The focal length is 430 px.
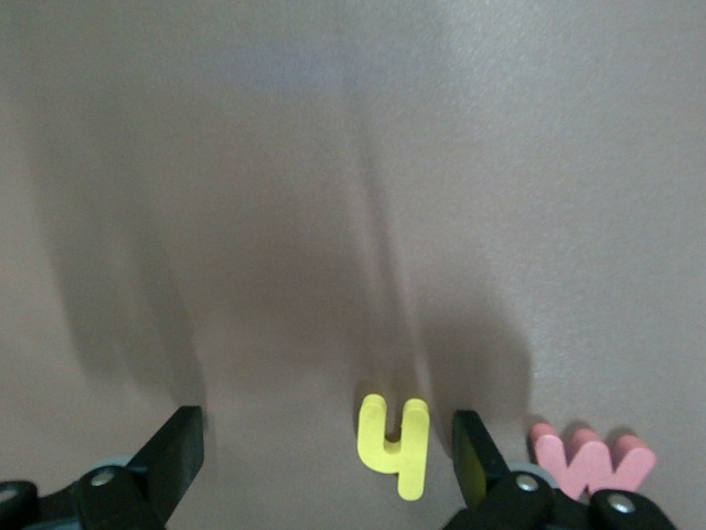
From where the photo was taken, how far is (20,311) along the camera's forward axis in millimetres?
156

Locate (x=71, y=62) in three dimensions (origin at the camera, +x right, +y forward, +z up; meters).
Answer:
(-0.094, 0.140, 0.068)

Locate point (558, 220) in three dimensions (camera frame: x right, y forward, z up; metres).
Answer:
(0.062, 0.131, 0.015)

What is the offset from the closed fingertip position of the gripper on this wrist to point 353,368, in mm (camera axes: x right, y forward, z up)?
(9, -19, 29)

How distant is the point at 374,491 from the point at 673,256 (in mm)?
125

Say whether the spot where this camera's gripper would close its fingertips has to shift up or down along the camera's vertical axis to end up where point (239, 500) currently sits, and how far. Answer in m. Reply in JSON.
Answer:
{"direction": "down", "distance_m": 0.024}

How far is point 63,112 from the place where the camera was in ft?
0.468

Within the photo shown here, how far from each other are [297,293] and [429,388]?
2.15 inches

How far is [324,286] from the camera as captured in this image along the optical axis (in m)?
0.142

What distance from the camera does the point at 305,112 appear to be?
13.4cm

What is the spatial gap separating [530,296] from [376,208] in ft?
0.184

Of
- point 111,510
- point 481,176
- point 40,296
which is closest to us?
point 111,510

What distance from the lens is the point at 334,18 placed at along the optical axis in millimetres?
129

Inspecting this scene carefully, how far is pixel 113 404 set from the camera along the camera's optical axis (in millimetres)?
157

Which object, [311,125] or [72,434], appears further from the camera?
[72,434]

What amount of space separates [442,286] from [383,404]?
0.044 m

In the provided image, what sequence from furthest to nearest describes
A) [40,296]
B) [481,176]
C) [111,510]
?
[40,296] → [481,176] → [111,510]

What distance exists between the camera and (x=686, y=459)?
138 mm

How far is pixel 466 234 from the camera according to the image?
0.442 ft

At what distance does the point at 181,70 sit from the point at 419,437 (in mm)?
142

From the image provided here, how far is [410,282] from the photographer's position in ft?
0.455

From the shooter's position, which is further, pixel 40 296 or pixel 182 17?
pixel 40 296

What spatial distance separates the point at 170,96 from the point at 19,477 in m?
0.157

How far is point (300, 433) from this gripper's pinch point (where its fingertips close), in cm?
1.7

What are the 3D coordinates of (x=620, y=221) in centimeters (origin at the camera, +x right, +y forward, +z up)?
(8.0, 12.9, 1.5)

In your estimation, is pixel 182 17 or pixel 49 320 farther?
pixel 49 320

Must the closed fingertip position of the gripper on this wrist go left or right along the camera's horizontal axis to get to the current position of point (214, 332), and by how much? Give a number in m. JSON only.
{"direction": "left", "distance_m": 0.039}
